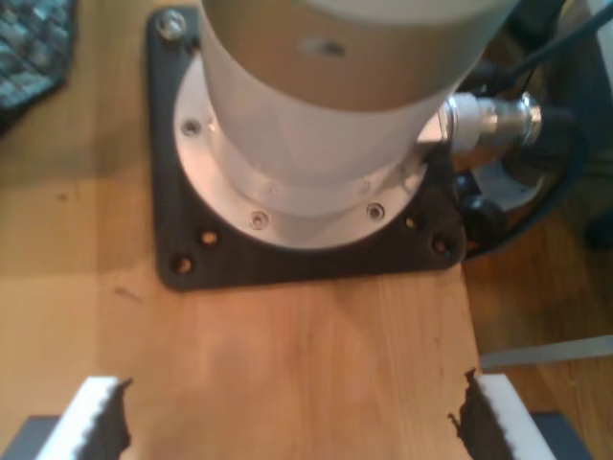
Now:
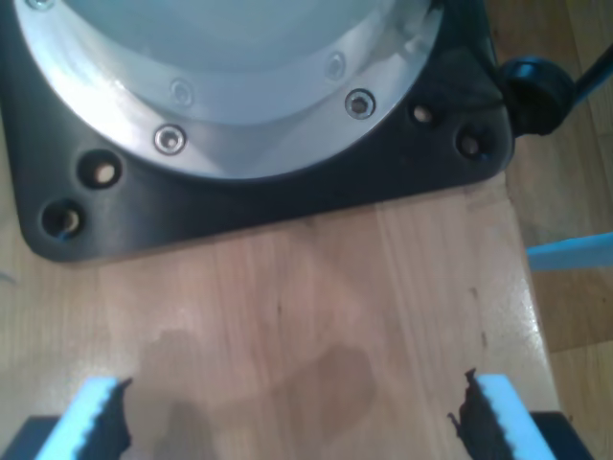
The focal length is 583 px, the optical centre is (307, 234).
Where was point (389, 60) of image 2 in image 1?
[394, 189]
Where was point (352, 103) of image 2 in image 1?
[370, 210]
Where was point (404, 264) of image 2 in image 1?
[393, 317]
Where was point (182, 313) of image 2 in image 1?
[246, 333]
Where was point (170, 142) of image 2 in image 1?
[257, 222]
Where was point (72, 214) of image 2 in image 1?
[185, 260]
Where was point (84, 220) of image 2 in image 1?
[195, 265]
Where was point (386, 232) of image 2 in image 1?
[383, 295]
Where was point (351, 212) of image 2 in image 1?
[362, 279]
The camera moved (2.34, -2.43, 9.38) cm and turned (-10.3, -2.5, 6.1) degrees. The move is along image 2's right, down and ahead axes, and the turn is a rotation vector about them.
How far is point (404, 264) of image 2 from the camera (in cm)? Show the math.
Same point in image 1: (393, 317)
Lens distortion: small
Without the rotation = (393, 317) rotated by (10.3, 2.5, -6.1) degrees = (421, 201)
Shift in y = 201 - 264 = -63 px
Pixels from centre = 201 - 234 = -33 px
Depth = (focal length * move down - pixels from centre * move ahead) / shift = (583 * (-2.43) - (-33) * 9.38) / (-63) = (-1416.69 - (-309.54)) / (-63) = -1107.15 / (-63) = 17.6 cm
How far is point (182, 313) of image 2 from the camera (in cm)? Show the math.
Same point in image 1: (246, 333)
Lens distortion: small
Without the rotation = (246, 333) rotated by (10.3, 2.5, -6.1) degrees = (277, 232)
Shift in x = 277 - 182 = 95 px
Pixels from centre = 277 - 307 = -30 px
Depth = (focal length * move right - pixels from centre * move ahead) / shift = (583 * 2.34 - (-30) * 9.38) / 95 = (1364.22 - (-281.4)) / 95 = 1645.62 / 95 = 17.3 cm
